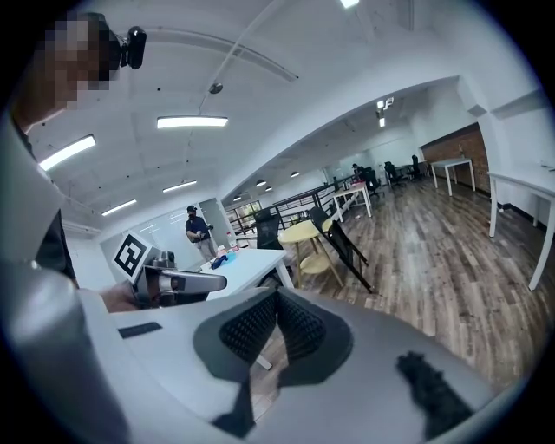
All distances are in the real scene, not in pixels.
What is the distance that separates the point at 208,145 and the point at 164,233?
3.583m

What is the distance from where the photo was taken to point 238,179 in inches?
171.88

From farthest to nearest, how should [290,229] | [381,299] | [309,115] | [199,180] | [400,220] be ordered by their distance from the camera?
[199,180]
[309,115]
[400,220]
[290,229]
[381,299]

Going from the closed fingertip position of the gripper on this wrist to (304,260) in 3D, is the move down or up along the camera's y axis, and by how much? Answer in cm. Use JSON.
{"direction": "down", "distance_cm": 43.0}

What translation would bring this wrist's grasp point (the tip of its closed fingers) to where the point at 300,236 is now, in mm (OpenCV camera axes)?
(187, 78, 1071)

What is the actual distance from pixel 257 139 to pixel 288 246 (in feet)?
9.770

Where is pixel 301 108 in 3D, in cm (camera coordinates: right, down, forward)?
(42.9, -236.4, 220.3)

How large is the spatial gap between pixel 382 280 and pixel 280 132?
3.350 m

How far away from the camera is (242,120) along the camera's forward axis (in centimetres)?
290.0

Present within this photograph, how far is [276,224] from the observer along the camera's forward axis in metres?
1.984

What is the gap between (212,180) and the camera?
204.01 inches

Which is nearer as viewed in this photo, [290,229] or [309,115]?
[290,229]

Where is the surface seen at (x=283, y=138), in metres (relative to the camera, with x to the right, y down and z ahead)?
(0.055, -1.951, 2.734)

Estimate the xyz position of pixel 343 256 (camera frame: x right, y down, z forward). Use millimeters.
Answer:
(538, 293, 1031)

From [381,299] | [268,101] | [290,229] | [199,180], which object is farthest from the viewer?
[199,180]

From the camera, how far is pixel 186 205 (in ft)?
14.715

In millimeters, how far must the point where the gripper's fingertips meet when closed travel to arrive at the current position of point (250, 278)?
656

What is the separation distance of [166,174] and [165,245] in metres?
2.653

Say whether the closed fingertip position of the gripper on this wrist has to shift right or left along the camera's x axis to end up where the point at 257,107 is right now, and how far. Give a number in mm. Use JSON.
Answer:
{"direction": "left", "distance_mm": 547}

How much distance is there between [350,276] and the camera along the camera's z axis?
4.440 ft

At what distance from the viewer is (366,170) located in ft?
13.015

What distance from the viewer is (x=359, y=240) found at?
1985 mm

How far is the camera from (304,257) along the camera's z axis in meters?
2.218

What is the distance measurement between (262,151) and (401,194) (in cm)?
449.4

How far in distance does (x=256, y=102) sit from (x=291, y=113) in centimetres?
91.2

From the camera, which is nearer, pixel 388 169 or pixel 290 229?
pixel 290 229

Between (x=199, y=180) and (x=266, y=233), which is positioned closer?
(x=266, y=233)
